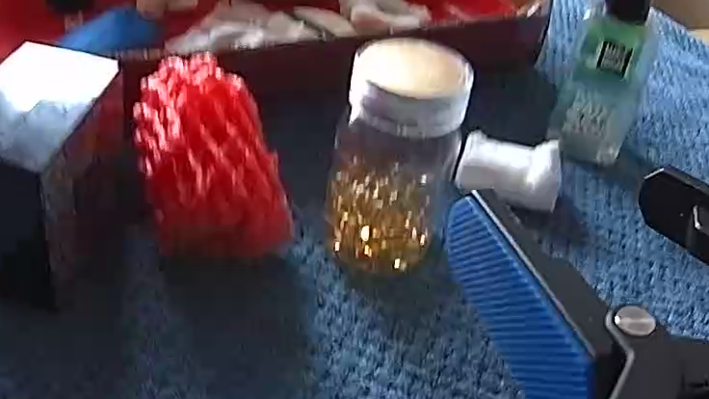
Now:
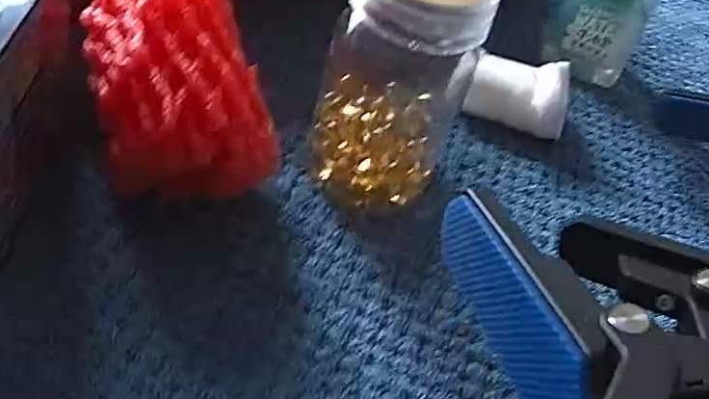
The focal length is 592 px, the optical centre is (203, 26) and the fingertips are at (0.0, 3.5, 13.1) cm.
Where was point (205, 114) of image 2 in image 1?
[230, 189]
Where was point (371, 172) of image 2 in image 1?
[373, 239]
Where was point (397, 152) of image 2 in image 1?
[395, 222]
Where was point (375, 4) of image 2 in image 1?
[367, 99]
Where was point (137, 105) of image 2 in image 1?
[176, 182]
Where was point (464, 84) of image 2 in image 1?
[455, 164]
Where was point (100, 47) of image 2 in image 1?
[147, 136]
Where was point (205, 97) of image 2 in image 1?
[230, 175]
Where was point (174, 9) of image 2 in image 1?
[208, 105]
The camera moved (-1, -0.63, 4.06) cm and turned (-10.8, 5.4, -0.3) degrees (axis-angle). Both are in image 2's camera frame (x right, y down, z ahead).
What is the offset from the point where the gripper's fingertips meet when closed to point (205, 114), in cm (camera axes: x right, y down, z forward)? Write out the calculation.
Same point in image 1: (230, 189)
Lens distortion: too large to triangulate
Depth ≈ 15.2 cm
Right of the camera = (x - centre x) * depth / focal length = (205 - 203) * 15.2 / 592 = 0.1 cm
Down from the camera = (y - centre y) * depth / focal length = (114 - 26) * 15.2 / 592 = 2.3 cm
From the fingertips = (right, down, depth) - fingertips = (0.1, 2.3, 15.2) - (0.0, 3.5, 13.1) = (0.1, -1.2, 2.1) cm
Would the fingertips close on that exact spot? no
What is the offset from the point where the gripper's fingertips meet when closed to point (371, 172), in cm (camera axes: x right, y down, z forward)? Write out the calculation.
Same point in image 1: (373, 239)
Lens distortion: too large to triangulate
Depth ≈ 17.0 cm
Right of the camera ≈ 5.1 cm
Down from the camera ≈ 4.4 cm
From the fingertips = (right, down, depth) - fingertips = (5.1, 4.4, 17.0) - (0.0, 3.5, 13.1) = (5.1, 0.9, 3.9) cm
Would the fingertips close on that exact spot? no
